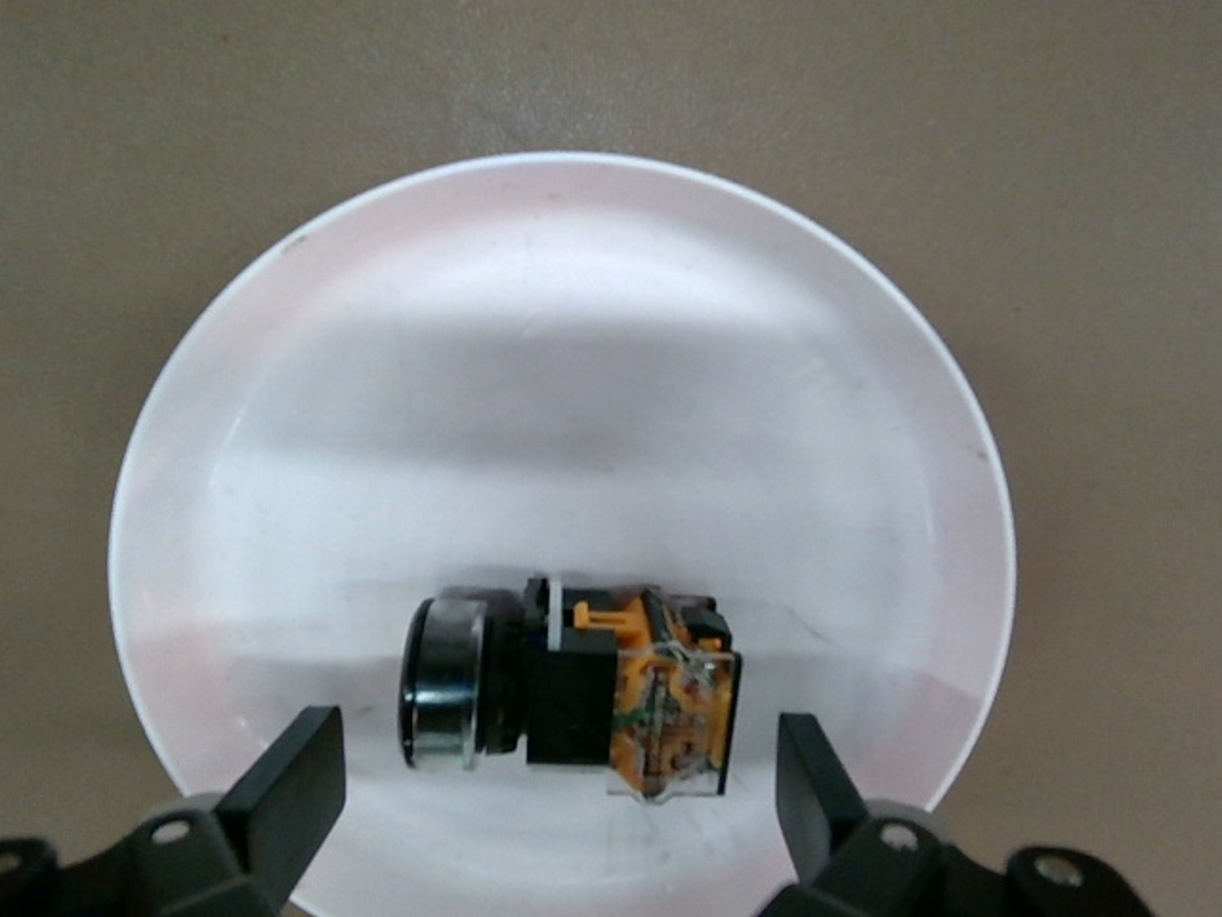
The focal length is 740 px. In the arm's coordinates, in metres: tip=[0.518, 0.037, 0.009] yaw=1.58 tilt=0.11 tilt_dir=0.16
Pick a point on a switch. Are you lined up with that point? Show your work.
Switch: at (573, 682)
Where the gripper would land: (567, 730)
Offset right in the picture ≈ 0.003 m
Offset up in the picture ≈ 0.020 m
Picture right, in the arm's axes = (cos(yaw), sin(yaw)) = (cos(1.58), sin(1.58)) = (-0.009, 1.000)
Picture up, in the arm's axes = (-sin(yaw), cos(yaw)) = (-1.000, -0.009)
Move = offset right · picture right + offset up · picture up = 0.003 · (-0.009, 1.000) + 0.020 · (-1.000, -0.009) = (-0.020, 0.003) m
Target = tip + move = (0.518, 0.037) + (-0.020, 0.003) = (0.498, 0.040) m
Distance to move = √((-0.020)² + 0.003²) = 0.02022 m
Lined up (within 0.02 m)? 0.02022 ≥ 0.02, so no
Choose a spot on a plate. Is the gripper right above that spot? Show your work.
Plate: at (573, 383)
Where the gripper would land: (567, 730)
Offset right in the picture ≈ 0.004 m
Offset up in the picture ≈ 0.076 m
Picture right, in the arm's axes = (cos(yaw), sin(yaw)) = (cos(1.58), sin(1.58)) = (-0.009, 1.000)
Picture up, in the arm's axes = (-sin(yaw), cos(yaw)) = (-1.000, -0.009)
Move = offset right · picture right + offset up · picture up = 0.004 · (-0.009, 1.000) + 0.076 · (-1.000, -0.009) = (-0.076, 0.003) m
Target = tip + move = (0.518, 0.037) + (-0.076, 0.003) = (0.442, 0.040) m
Distance to move = √((-0.076)² + 0.003²) = 0.076 m
Lined up (within 0.02 m)? 0.076 ≥ 0.02, so no
